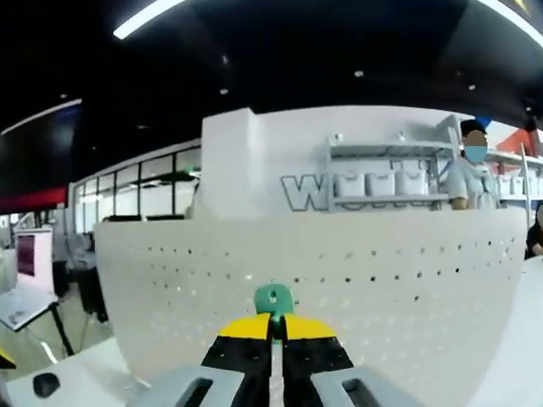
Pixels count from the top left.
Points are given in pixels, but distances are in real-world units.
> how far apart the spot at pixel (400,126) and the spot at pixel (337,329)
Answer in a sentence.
The distance from the spot at pixel (400,126) to the spot at pixel (337,329) is 296 centimeters.
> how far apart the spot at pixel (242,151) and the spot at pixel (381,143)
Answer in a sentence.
The distance from the spot at pixel (242,151) to the spot at pixel (381,143) is 167 centimeters.
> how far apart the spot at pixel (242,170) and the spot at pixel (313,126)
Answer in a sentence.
The distance from the spot at pixel (242,170) to the spot at pixel (313,126) is 110 centimeters.
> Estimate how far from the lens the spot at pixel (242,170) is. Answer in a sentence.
The depth of the spot at pixel (242,170) is 267 centimeters.
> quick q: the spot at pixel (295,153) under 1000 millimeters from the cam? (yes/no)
no
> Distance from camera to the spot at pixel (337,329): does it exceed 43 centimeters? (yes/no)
no
